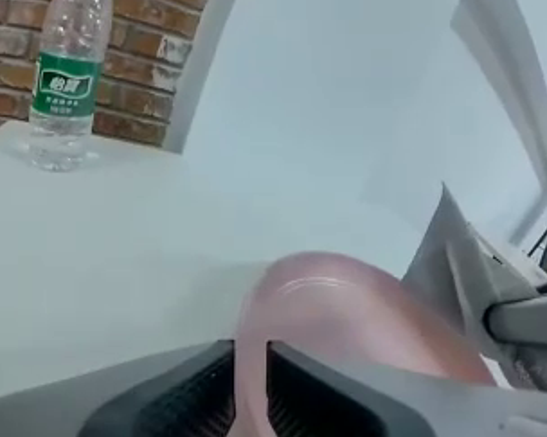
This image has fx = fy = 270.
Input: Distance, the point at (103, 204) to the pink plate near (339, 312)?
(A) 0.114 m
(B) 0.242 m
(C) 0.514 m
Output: B
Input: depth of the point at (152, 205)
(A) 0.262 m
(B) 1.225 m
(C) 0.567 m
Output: A
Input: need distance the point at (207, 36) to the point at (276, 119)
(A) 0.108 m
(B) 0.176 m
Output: B
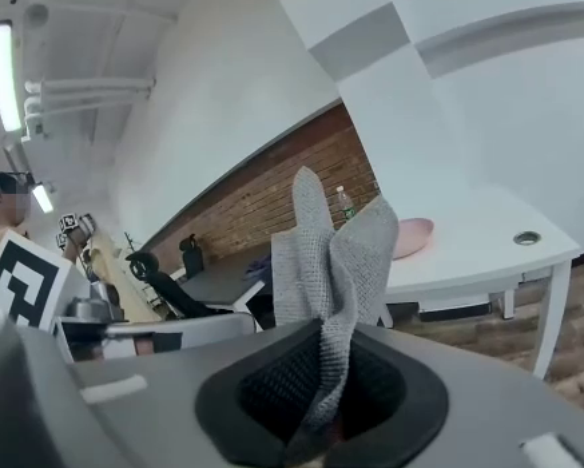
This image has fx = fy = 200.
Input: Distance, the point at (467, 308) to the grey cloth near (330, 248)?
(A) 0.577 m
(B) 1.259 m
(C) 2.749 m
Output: B
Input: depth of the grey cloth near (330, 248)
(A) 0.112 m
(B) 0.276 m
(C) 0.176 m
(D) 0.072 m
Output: A
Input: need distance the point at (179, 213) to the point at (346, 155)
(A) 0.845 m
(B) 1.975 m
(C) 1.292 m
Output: B
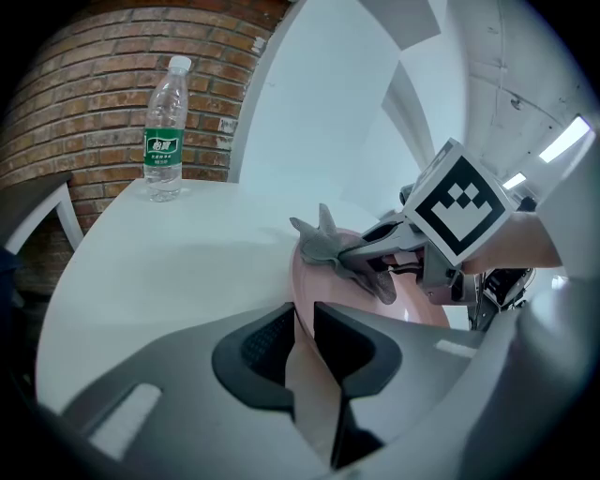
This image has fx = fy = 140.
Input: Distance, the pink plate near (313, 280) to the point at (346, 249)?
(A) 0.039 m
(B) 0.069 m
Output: B
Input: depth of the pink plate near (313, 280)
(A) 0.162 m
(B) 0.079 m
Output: A
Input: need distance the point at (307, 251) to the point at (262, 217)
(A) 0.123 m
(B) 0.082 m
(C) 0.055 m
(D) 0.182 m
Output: A
